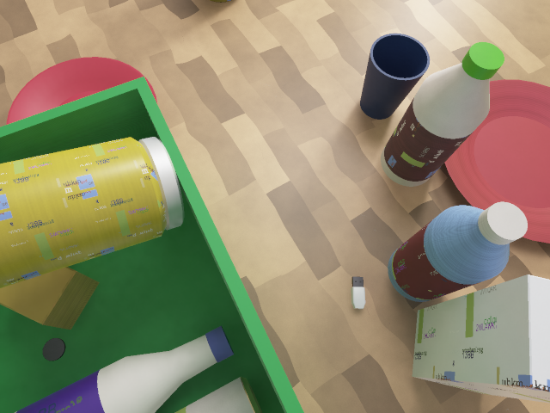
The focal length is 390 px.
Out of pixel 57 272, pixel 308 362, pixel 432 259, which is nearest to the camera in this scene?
pixel 432 259

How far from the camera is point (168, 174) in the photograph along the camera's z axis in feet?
0.957

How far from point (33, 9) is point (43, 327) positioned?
1.533ft

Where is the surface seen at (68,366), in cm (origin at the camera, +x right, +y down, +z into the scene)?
(-21.1, 16.4, 39.4)

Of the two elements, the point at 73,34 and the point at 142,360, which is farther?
the point at 73,34

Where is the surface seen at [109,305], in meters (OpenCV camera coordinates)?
(-0.179, 0.107, 0.418)

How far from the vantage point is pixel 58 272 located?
370 millimetres

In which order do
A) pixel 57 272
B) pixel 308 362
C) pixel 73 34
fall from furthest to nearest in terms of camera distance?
pixel 73 34, pixel 308 362, pixel 57 272

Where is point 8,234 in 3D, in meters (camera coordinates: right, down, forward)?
(-0.169, 0.018, 0.244)

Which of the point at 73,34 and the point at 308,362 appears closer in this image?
the point at 308,362

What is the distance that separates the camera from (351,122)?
0.523 metres

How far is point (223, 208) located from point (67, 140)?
0.187 m

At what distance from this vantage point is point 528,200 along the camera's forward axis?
1.592 feet

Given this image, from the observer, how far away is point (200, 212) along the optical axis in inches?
11.21

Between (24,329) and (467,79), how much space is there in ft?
1.643

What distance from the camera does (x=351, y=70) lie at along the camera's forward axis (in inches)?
21.93

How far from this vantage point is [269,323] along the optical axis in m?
0.420

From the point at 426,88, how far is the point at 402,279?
0.644 ft

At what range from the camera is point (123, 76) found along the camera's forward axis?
51.6 cm

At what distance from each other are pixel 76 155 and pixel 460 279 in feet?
1.050

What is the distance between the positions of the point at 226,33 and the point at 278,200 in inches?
10.95

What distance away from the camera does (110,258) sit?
43.7 cm
